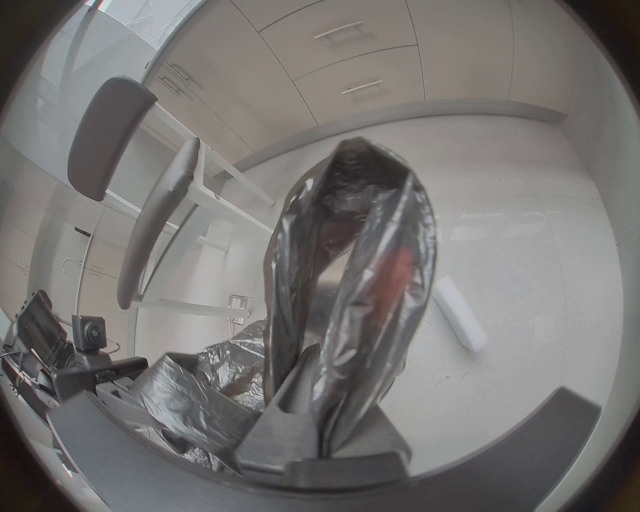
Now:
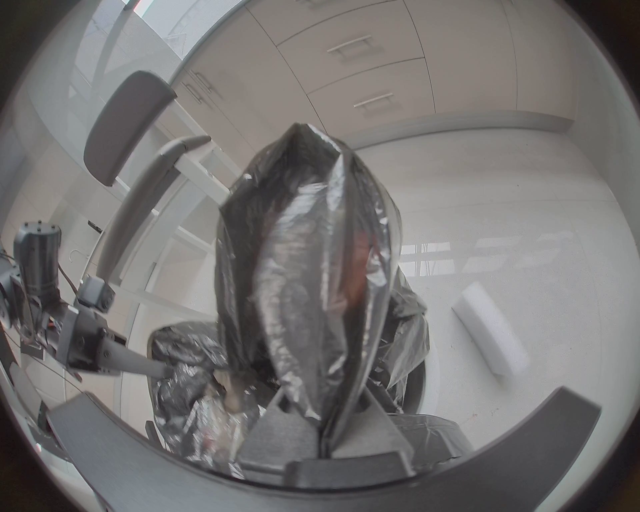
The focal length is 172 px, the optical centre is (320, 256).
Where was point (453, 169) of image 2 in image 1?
[439, 160]
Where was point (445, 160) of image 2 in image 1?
[432, 149]
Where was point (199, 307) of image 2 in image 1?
[202, 300]
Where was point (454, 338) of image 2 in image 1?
[431, 315]
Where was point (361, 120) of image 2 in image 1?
[350, 106]
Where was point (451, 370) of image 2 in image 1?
[428, 340]
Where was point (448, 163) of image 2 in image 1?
[434, 152]
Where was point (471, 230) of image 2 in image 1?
[450, 222]
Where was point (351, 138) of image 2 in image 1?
[338, 122]
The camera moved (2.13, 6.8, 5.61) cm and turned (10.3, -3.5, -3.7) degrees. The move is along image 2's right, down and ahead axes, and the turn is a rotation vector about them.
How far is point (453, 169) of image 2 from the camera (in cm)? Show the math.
Match in image 1: (439, 160)
Lens distortion: too large to triangulate
Depth by eye ≈ 44.6 cm
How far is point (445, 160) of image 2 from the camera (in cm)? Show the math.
Match in image 1: (432, 149)
Lens distortion: too large to triangulate
Depth by eye ≈ 47.6 cm
